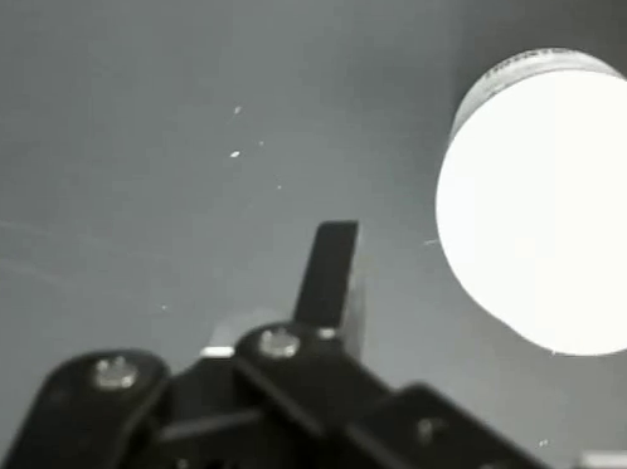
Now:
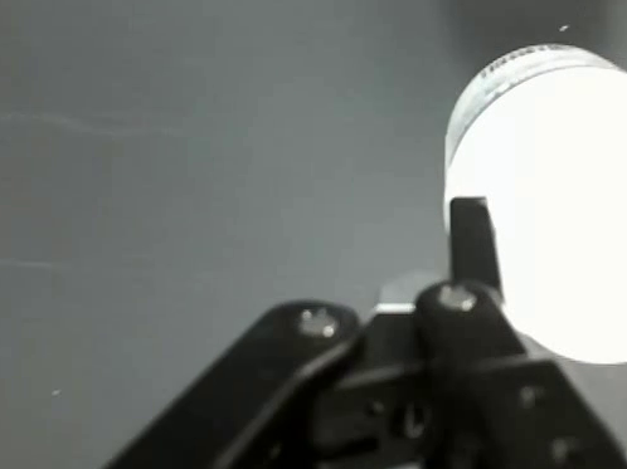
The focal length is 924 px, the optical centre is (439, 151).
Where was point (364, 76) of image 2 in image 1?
out of view
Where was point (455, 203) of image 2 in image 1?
moved
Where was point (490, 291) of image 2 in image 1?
on the gripper
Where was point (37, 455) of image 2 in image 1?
out of view
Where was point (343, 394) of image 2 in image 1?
on the gripper
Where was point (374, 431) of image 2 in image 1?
on the gripper
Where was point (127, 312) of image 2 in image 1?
out of view
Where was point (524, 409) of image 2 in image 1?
on the gripper
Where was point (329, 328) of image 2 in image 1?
on the gripper
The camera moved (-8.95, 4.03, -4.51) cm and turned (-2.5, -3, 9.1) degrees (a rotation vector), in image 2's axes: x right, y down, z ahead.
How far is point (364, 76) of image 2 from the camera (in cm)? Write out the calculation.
Match in image 1: out of view, so can't triangulate
Depth by eye ≈ 32.4 cm
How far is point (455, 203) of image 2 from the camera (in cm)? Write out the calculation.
Match in image 1: it moved, so can't triangulate
Depth by eye ≈ 16.1 cm
